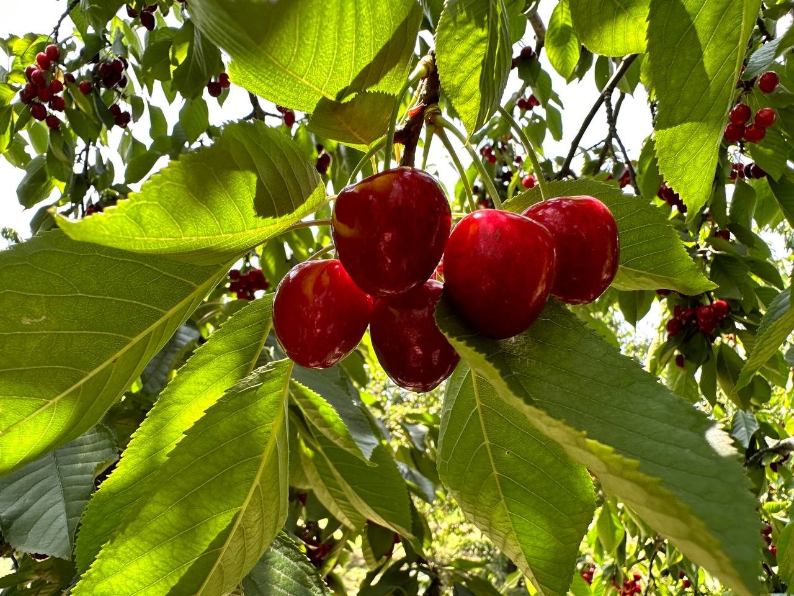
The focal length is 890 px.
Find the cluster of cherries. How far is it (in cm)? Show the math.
Pixel: (407, 266)
Opposite edges: (273, 308), (616, 237)
Size in the image = sqrt((616 - 273)^2 + (308 - 237)^2) = 350 px
Physical size ≈ 6.7 cm
Depth = focal length * physical size / size in the image = 890 * 6.7 / 350 = 17.0 cm
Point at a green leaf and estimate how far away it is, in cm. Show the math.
Pixel: (172, 423)
Opposite edges: (77, 566), (270, 294)
Size in the image = sqrt((270 - 77)^2 + (566 - 294)^2) = 334 px
Physical size ≈ 8.0 cm
Depth = focal length * physical size / size in the image = 890 * 8.0 / 334 = 21.3 cm
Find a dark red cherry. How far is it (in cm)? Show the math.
Pixel: (391, 230)
Opposite edges: (367, 292), (416, 169)
Size in the image = sqrt((416 - 367)^2 + (292 - 169)^2) = 132 px
Physical size ≈ 2.5 cm
Depth = focal length * physical size / size in the image = 890 * 2.5 / 132 = 16.9 cm
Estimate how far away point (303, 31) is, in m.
0.162
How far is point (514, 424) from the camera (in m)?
0.196
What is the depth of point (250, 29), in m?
0.156
